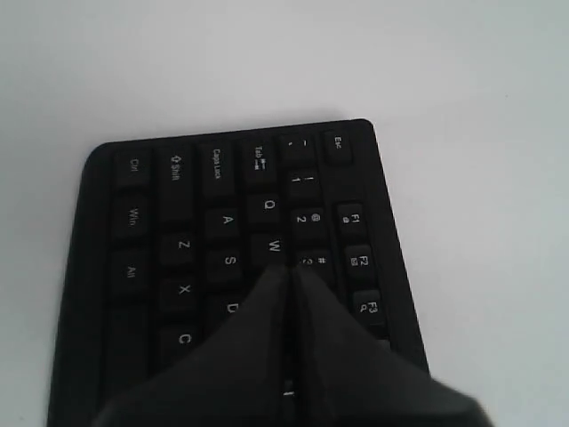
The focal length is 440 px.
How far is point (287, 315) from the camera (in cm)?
9.8
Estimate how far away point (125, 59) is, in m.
0.247
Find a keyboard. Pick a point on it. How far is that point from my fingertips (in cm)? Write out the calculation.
Where the fingertips would meet: at (289, 319), depth ≈ 12.0 cm
Keyboard: at (184, 217), depth ≈ 19.0 cm
Ahead = object depth − fingertip depth = 19.0 − 12.0 = 7.0 cm
Right of the fingertips ≈ -4.5 cm
Down from the fingertips ≈ -2.4 cm
Total distance = √(ahead² + right² + down²) = √(7.0² + (-4.5)² + (-2.4)²) = 8.7 cm
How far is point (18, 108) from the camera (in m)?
0.232
